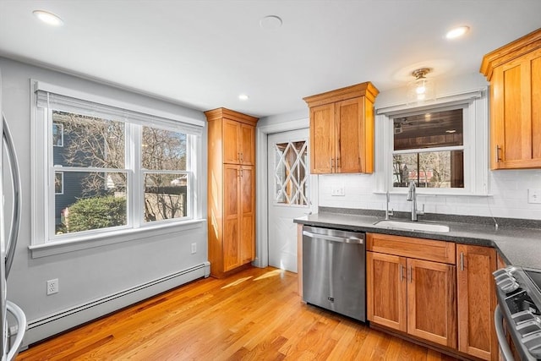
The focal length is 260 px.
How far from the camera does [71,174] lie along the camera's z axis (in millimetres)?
2422

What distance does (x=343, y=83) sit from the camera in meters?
2.59

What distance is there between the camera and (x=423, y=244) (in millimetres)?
2023

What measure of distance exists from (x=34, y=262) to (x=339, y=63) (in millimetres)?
3031

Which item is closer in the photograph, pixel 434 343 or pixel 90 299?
pixel 434 343

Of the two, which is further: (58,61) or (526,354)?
(58,61)

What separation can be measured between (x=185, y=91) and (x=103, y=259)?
1903mm

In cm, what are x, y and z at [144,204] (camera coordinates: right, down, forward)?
(-146, 27, 300)

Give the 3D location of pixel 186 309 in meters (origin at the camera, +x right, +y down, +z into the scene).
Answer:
(-0.87, 1.34, 2.68)

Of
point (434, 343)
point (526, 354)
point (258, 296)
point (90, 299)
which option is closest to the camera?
point (526, 354)

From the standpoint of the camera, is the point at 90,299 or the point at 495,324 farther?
the point at 90,299

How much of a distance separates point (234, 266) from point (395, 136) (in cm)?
264

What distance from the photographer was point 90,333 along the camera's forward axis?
226 centimetres

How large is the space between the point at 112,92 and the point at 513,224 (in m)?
3.88

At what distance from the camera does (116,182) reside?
275cm

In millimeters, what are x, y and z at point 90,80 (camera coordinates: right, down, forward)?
(-1722, -952, 2463)

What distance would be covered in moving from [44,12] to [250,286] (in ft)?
10.1

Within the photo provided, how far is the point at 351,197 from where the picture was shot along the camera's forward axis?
3.05 meters

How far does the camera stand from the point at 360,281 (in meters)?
2.33

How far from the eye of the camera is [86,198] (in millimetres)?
2531

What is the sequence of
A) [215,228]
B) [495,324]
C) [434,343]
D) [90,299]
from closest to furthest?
[495,324], [434,343], [90,299], [215,228]

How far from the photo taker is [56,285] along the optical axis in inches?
88.5

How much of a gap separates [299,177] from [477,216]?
2026mm
